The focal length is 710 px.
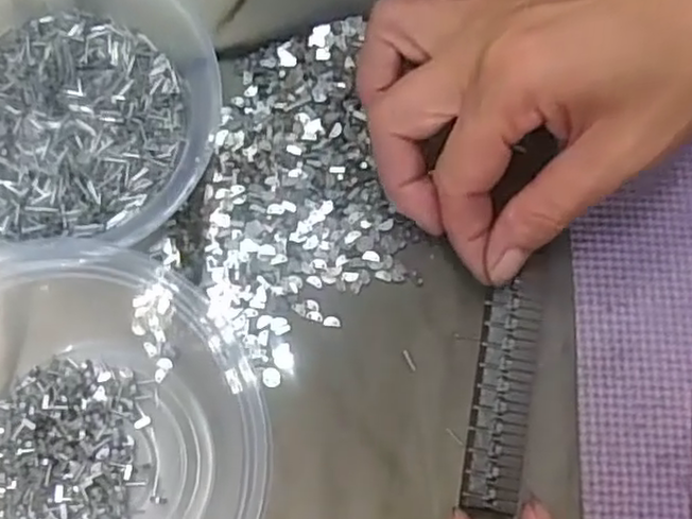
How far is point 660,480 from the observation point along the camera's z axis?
0.910 ft

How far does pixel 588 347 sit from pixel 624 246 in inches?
1.78

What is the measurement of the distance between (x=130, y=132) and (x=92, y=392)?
99mm

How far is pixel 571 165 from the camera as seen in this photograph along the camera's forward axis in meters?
0.251

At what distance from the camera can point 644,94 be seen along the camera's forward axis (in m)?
0.234

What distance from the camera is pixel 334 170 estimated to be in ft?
0.951

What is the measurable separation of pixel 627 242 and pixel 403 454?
0.413ft

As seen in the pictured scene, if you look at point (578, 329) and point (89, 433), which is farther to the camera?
point (578, 329)

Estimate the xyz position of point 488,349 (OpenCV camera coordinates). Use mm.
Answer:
(52, 34, 273)

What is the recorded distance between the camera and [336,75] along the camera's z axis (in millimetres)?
299

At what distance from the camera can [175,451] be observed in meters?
0.255

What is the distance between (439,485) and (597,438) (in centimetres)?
6.2

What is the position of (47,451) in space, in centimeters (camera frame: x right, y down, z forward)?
(-11.1, 7.1, 24.6)

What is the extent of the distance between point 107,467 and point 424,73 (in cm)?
18.0

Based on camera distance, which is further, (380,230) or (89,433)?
(380,230)

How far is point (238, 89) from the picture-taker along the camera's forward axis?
302 millimetres

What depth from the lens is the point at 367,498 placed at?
0.259 meters

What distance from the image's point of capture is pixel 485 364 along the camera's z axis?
0.890 feet

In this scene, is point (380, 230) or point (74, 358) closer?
point (74, 358)

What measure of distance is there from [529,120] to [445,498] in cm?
13.3

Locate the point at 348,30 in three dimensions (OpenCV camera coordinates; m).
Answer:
(-0.001, -0.092, 0.309)
